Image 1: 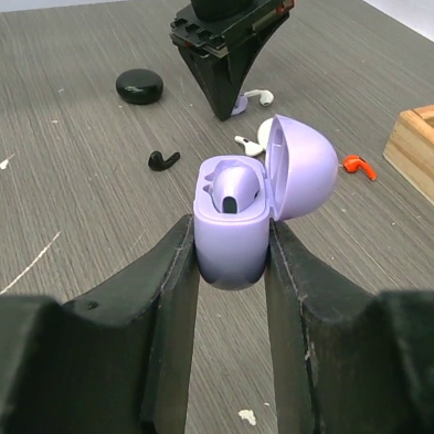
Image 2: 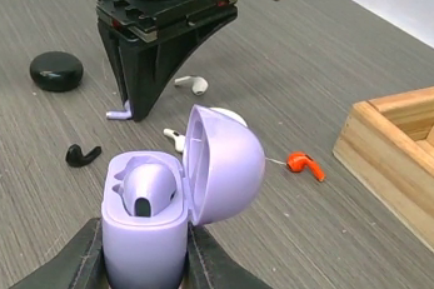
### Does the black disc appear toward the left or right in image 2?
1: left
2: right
1

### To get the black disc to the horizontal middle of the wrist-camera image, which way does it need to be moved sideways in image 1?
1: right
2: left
1

